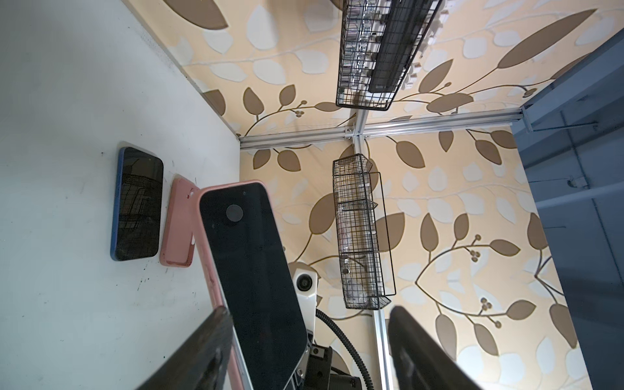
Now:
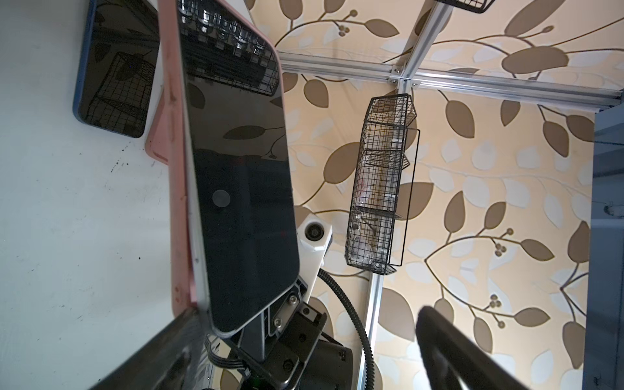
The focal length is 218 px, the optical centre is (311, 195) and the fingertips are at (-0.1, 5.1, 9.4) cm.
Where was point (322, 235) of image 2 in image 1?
[311, 283]
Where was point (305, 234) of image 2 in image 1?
[297, 286]
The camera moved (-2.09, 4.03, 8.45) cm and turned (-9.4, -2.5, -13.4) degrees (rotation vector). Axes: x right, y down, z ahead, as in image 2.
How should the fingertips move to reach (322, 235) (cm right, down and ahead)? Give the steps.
In image 1: (311, 283)
Lens distortion: small, but non-square pixels can throw off triangulation
Estimated depth ~ 24.0 cm
Right of the camera ~ 1.2 cm
Down from the camera ~ 4.1 cm
From the fingertips = (right, down, depth) - fingertips = (1.2, 4.1, 24.0) - (-0.1, 5.1, 9.4) = (1.3, -1.0, 14.6) cm
Between the fingers? no
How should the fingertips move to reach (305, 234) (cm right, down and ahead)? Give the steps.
In image 1: (297, 286)
Lens distortion: small, but non-square pixels can throw off triangulation
Estimated depth ~ 24.1 cm
Right of the camera ~ -0.6 cm
Down from the camera ~ 4.1 cm
From the fingertips = (right, down, depth) - fingertips = (-0.6, 4.1, 24.1) - (-0.1, 5.1, 9.4) = (-0.5, -1.0, 14.7) cm
Between the fingers? no
